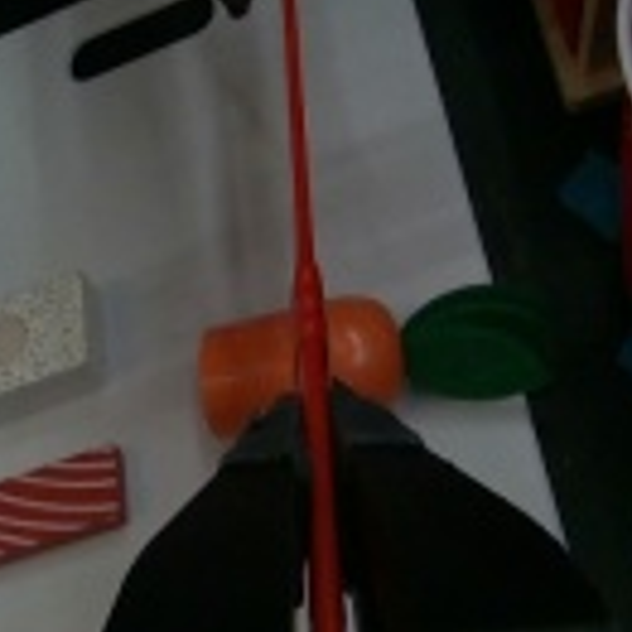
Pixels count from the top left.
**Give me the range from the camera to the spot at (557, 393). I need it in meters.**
0.305 meters

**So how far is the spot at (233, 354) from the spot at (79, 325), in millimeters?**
76 millimeters

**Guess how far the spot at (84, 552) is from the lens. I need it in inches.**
12.2 inches

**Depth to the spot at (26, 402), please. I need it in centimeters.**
33.0 centimeters

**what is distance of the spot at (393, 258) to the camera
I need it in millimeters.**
334 millimeters

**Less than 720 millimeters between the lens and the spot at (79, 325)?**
Yes

